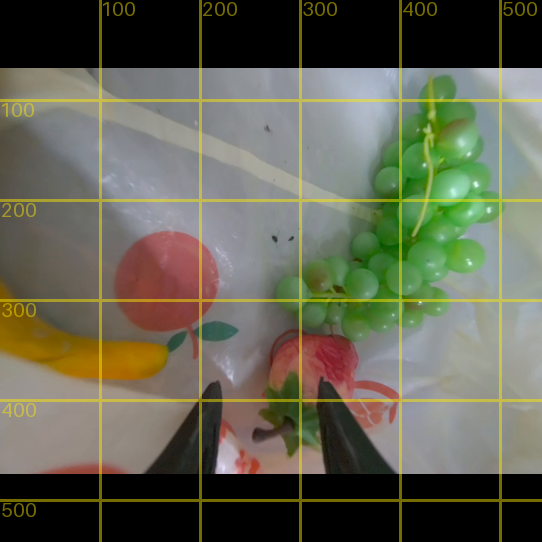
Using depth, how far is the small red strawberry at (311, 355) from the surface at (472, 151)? The straight-line distance between the small red strawberry at (311, 355) and the surface at (472, 151) is 14.0 cm.
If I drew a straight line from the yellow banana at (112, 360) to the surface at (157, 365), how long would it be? The yellow banana at (112, 360) and the surface at (157, 365) are 1.8 cm apart.
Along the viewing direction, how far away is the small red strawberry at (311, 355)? By my estimate, the small red strawberry at (311, 355) is 12.6 cm from the camera.
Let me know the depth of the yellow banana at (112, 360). The camera sees the yellow banana at (112, 360) at a depth of 9.0 cm.
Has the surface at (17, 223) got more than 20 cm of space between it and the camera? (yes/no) no
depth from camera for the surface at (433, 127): In camera coordinates, the surface at (433, 127) has a depth of 13.2 cm.
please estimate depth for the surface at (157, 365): Looking through the camera, the surface at (157, 365) is about 10.2 cm away.
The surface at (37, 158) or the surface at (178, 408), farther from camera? For the surface at (37, 158) versus the surface at (178, 408), the deeper object is the surface at (178, 408).
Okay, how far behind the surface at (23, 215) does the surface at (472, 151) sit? From the viewpoint, the surface at (472, 151) is farther than the surface at (23, 215) by approximately 5.3 cm.
